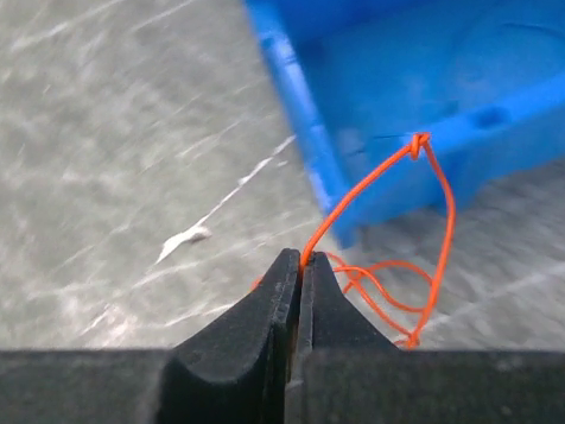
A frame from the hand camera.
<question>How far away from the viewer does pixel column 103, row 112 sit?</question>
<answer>34.2 cm or so.</answer>
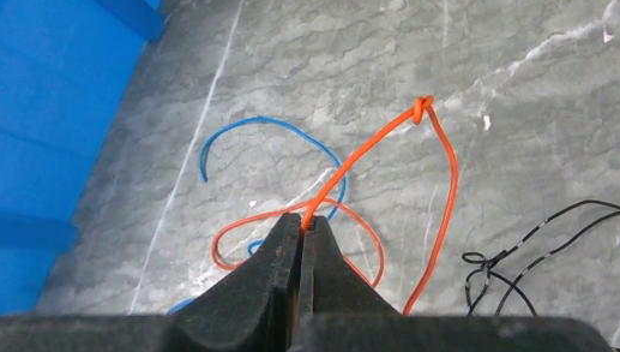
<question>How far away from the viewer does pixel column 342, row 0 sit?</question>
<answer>29.4 cm or so.</answer>
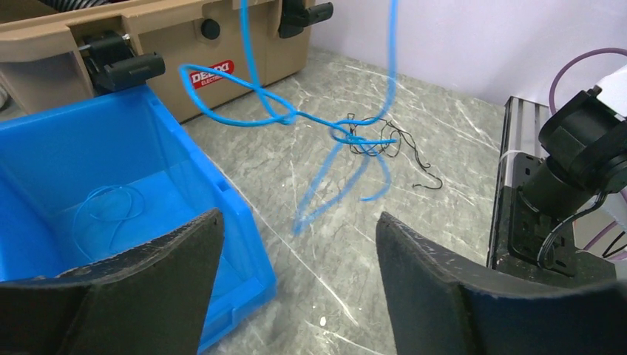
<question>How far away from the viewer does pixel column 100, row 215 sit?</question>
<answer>34.3 cm or so.</answer>
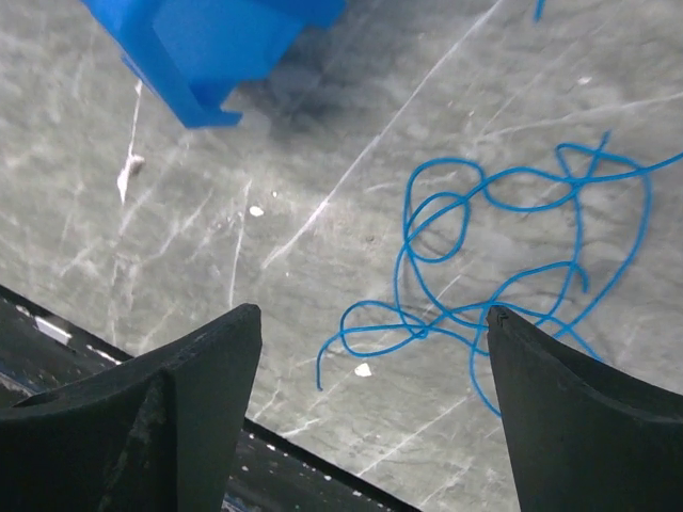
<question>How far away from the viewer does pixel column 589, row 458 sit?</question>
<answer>6.8 cm or so.</answer>
